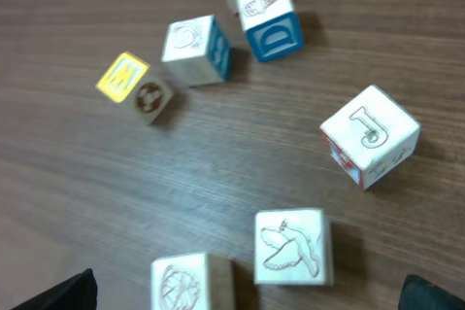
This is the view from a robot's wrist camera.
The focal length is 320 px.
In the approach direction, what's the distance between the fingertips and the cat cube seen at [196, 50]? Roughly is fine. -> 0.13 m
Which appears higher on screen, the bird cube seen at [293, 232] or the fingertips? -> the bird cube seen at [293, 232]
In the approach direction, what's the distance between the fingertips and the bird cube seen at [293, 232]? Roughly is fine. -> 0.04 m
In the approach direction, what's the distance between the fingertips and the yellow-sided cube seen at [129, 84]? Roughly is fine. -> 0.13 m
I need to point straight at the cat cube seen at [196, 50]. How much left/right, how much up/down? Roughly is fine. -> 0.03 m to the left; 0.06 m up
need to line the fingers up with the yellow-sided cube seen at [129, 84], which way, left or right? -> left
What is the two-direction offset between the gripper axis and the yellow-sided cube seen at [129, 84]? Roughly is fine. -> 0.07 m to the left; 0.04 m up
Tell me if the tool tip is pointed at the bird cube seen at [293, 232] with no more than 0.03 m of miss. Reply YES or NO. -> YES
